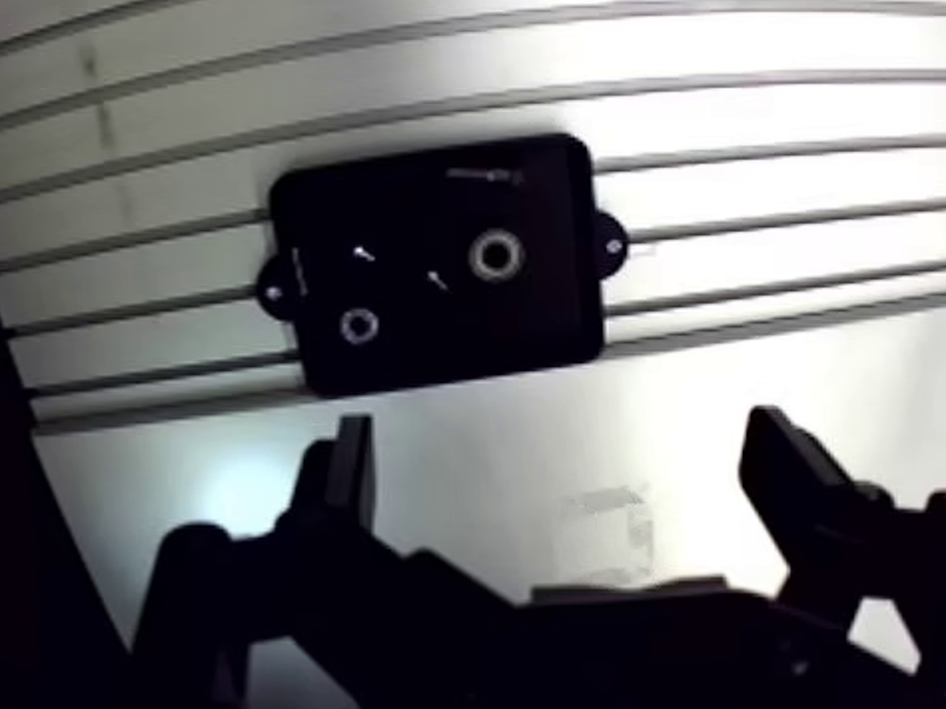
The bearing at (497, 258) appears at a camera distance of 48.3 cm.
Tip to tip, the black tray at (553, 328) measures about 24.3 cm.
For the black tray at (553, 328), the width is 15.3 cm.
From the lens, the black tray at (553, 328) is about 50.0 cm away.
